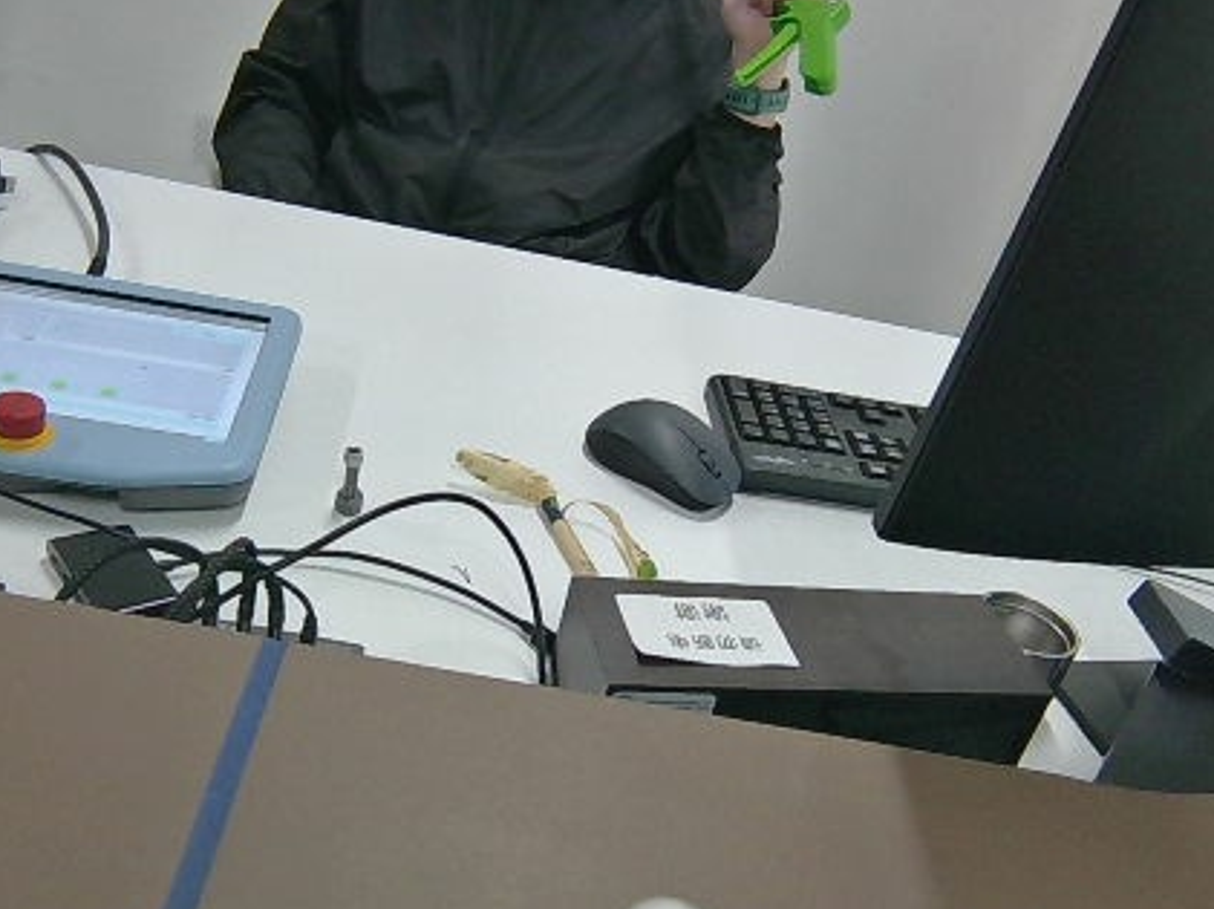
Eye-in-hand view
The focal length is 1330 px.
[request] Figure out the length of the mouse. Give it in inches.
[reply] Approximately 3.9in.
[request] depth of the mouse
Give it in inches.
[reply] Approximately 33.6in.
